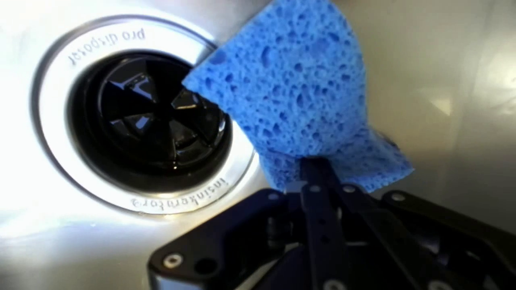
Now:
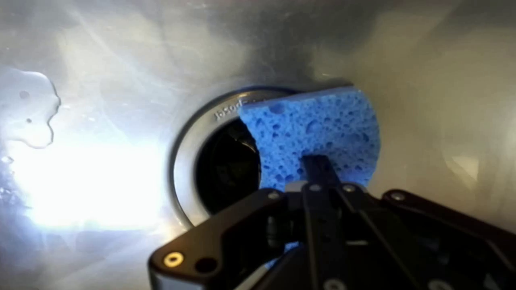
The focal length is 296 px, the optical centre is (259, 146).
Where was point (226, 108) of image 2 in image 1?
[84, 46]
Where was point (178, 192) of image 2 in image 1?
[57, 154]
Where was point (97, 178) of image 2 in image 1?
out of view
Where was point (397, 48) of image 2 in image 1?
out of view
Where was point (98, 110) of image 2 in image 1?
out of view
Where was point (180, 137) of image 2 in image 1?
[35, 89]
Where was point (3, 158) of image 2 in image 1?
out of view
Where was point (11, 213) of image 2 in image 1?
out of view
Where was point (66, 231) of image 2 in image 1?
out of view
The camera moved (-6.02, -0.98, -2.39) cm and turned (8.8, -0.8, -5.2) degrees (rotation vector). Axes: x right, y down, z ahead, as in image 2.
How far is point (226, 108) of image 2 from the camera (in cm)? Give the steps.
In image 1: (84, 46)
Lens distortion: small
Corrected for the turn = (84, 46) rotated by (-8.8, 0.8, 5.2) degrees = (104, 81)
Parallax in x = 104 − 226 = -122 px
Pixels from centre = 104 − 259 = -155 px
Depth = (focal length × move right − pixels from centre × move ahead) / parallax = (296 × (-6.02) − (-155) × (-2.39)) / (-122) = (-1781.92 − 370.45) / (-122) = -2152.37 / (-122) = 17.6 cm
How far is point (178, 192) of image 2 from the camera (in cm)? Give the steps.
In image 1: (57, 154)
Lens distortion: small
Corrected for the turn = (57, 154) rotated by (-8.8, 0.8, 5.2) degrees = (59, 181)
Parallax in x = 59 − 178 = -119 px
Pixels from centre = 59 − 259 = -200 px
Depth = (focal length × move right − pixels from centre × move ahead) / parallax = (296 × (-6.02) − (-200) × (-2.39)) / (-119) = (-1781.92 − 478) / (-119) = -2259.92 / (-119) = 19.0 cm
